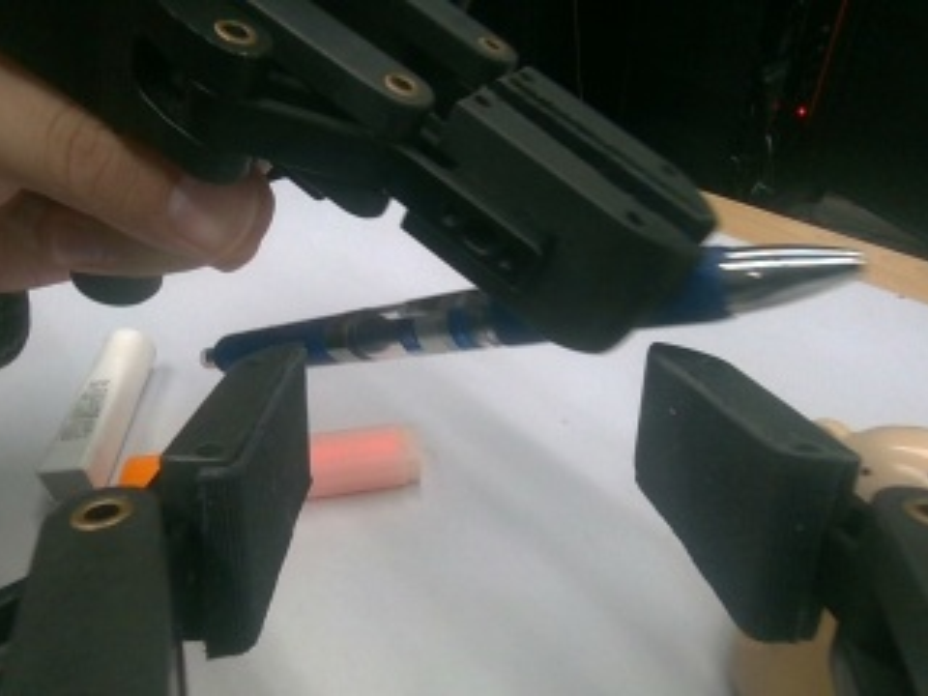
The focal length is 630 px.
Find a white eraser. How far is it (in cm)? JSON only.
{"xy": [82, 453], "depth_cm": 24.4}
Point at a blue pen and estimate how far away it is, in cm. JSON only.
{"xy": [746, 279], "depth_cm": 7.0}
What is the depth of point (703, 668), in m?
0.186
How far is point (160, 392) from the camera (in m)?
0.302
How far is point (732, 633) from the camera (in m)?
0.194
